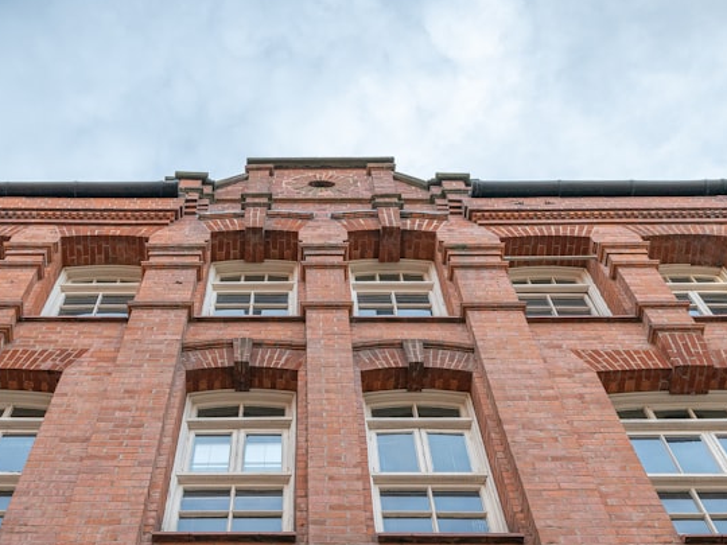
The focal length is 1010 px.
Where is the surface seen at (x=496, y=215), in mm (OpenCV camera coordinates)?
(2259, -956, 17370)

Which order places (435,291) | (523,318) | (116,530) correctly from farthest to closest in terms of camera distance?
(435,291) → (523,318) → (116,530)

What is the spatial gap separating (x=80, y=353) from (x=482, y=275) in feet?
18.7

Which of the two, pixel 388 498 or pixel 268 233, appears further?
pixel 268 233

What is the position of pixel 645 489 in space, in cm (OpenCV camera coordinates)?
(274, 211, 976)

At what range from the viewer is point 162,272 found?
14.5m

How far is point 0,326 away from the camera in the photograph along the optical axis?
12.9 meters

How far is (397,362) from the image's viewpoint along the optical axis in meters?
12.3

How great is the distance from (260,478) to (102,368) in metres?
2.81

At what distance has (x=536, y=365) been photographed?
11.8 meters

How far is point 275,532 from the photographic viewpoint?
30.5ft

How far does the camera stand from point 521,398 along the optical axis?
11.1 meters

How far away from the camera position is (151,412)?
10.8 metres

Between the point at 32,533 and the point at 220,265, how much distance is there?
7.70 m

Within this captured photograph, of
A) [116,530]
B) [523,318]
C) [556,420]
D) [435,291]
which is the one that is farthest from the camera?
[435,291]

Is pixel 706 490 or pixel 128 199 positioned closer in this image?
pixel 706 490

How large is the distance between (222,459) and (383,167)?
9578mm

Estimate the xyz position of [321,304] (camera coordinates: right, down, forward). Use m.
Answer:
(-0.56, 0.43, 13.35)

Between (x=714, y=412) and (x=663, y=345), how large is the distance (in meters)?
1.06

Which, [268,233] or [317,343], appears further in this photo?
[268,233]

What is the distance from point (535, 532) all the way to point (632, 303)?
19.8 feet

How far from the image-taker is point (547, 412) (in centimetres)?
1085

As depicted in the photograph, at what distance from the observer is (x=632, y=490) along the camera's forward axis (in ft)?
31.9
